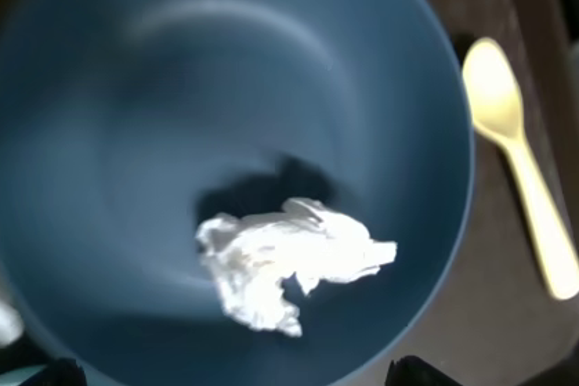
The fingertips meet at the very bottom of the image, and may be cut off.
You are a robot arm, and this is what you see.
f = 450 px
In this image, how far are the gripper's fingertips from the white tissue at (308, 242)? (Unit: centimetres) Number only.
10.5
